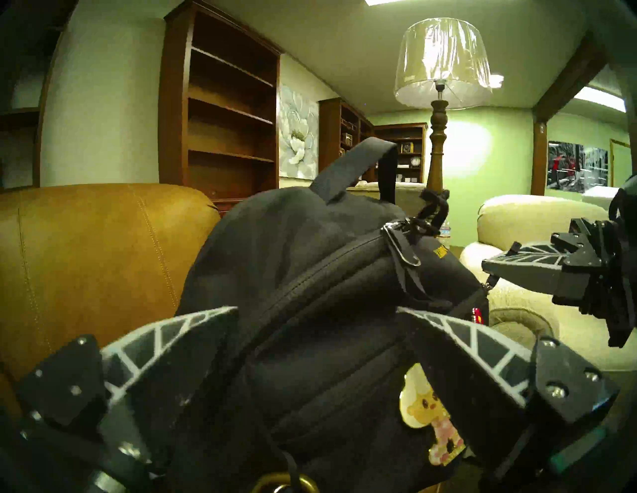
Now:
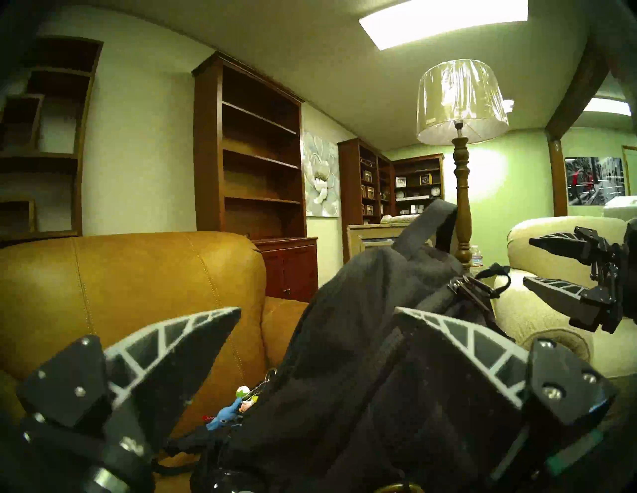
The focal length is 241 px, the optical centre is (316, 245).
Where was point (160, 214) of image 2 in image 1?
[121, 169]
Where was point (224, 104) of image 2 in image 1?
[193, 50]
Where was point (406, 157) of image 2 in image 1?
[390, 123]
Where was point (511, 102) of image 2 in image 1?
[500, 78]
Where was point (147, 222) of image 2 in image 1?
[108, 177]
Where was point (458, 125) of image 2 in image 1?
[439, 87]
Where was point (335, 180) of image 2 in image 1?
[313, 140]
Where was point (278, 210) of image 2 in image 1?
[249, 168]
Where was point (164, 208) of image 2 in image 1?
[126, 162]
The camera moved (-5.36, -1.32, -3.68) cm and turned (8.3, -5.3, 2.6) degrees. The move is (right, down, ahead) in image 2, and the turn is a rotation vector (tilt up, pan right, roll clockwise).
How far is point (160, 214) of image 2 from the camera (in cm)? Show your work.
In image 1: (121, 169)
Lens distortion: too large to triangulate
Depth by eye ≈ 148.1 cm
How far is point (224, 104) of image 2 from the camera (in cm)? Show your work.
In image 1: (193, 50)
Lens distortion: too large to triangulate
Depth by eye ≈ 155.6 cm
